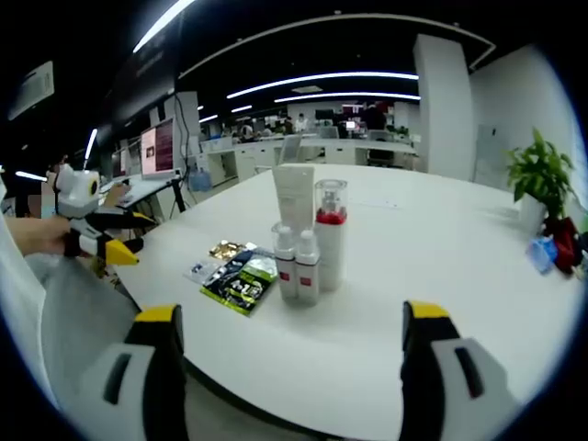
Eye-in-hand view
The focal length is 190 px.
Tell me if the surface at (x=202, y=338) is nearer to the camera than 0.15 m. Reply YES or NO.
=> NO.
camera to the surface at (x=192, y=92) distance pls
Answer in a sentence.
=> The estimated depth of the surface at (x=192, y=92) from the camera is 3.805 m.
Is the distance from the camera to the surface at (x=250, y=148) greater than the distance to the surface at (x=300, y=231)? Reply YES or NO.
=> YES.
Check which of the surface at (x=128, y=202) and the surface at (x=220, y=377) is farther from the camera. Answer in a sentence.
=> Measured from the camera, the farther of the surface at (x=128, y=202) and the surface at (x=220, y=377) is the surface at (x=128, y=202).
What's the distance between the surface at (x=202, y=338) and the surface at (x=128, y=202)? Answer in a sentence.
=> The direct distance between the surface at (x=202, y=338) and the surface at (x=128, y=202) works out to 0.535 m.
